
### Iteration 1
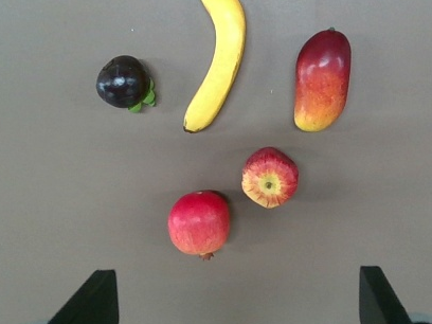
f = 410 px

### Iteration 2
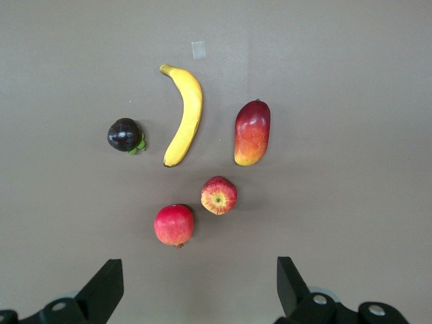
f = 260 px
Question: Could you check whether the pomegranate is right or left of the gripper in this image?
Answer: left

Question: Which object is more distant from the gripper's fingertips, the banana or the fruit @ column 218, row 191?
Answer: the banana

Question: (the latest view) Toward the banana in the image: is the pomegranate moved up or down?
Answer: up

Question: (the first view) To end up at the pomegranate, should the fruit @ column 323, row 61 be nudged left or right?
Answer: left

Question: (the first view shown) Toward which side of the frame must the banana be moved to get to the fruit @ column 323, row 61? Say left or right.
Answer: right

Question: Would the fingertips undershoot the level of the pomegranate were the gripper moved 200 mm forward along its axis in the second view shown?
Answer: yes

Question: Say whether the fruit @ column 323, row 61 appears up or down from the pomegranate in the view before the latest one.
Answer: up

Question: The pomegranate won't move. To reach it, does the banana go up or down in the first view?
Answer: down

